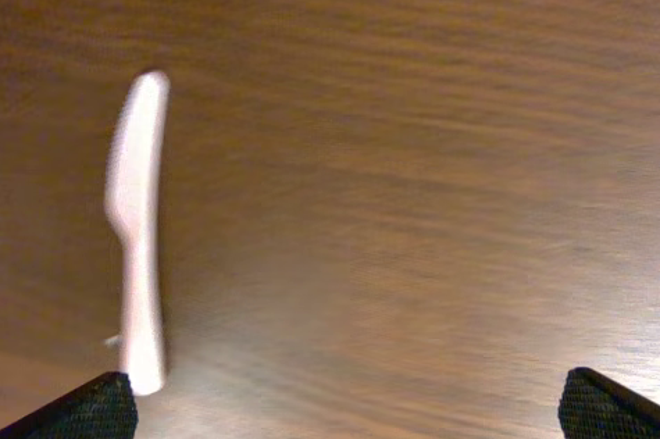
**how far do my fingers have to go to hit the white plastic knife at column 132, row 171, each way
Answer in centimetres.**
10.6 centimetres left, 0.4 centimetres up, 13.8 centimetres forward.

